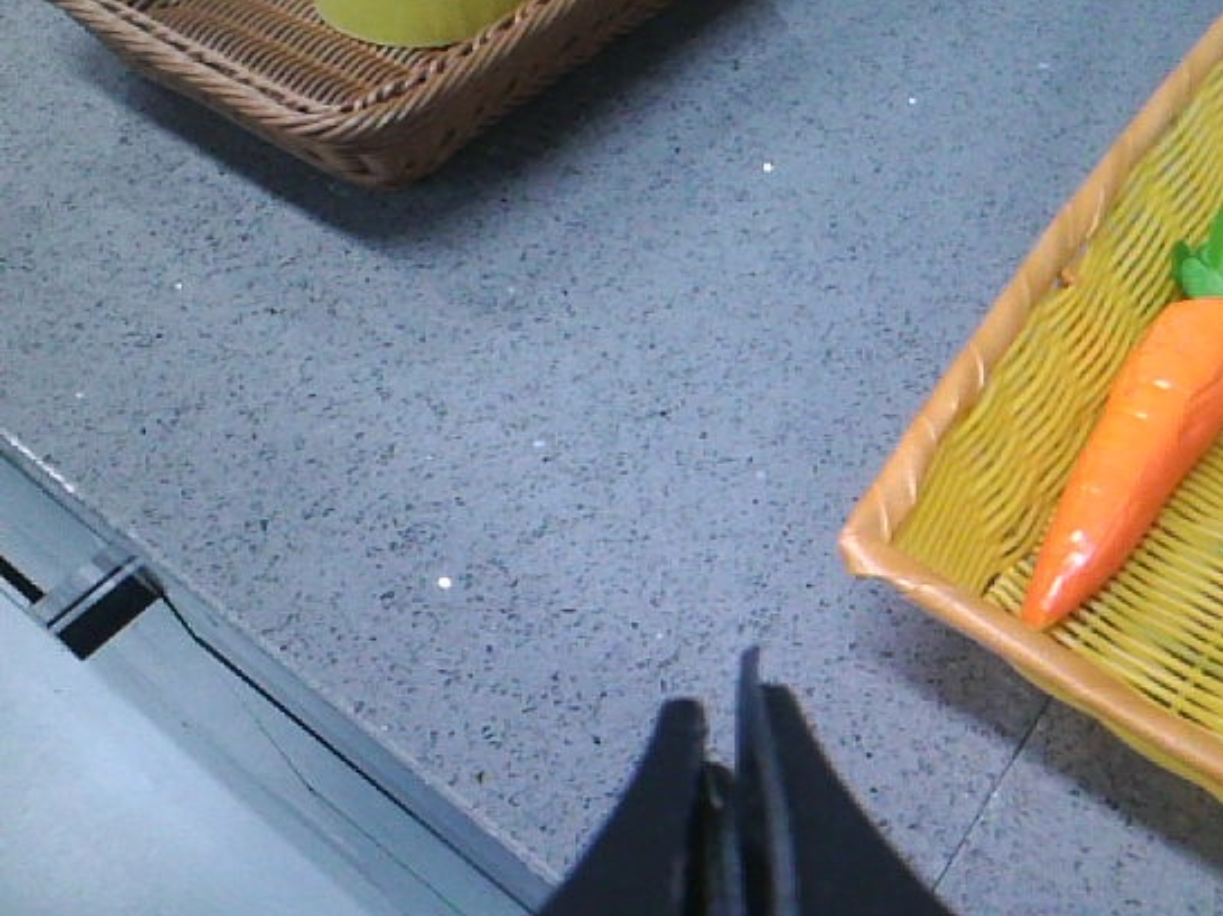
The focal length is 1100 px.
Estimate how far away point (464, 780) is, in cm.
32.0
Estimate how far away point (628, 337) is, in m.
0.43
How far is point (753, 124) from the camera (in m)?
0.50
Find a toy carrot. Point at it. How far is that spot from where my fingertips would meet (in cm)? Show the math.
Where the fingertips would meet: at (737, 780), depth ~ 11.7 cm
Toy carrot: at (1181, 381), depth ~ 35.9 cm
Ahead = object depth - fingertip depth = 35.9 - 11.7 = 24.2 cm
Right of the fingertips ~ 15.0 cm
Down from the fingertips ~ -6.3 cm
Distance = sqrt(ahead**2 + right**2 + down**2) = sqrt(24.2**2 + 15.0**2 + (-6.3)**2) = 29.2 cm
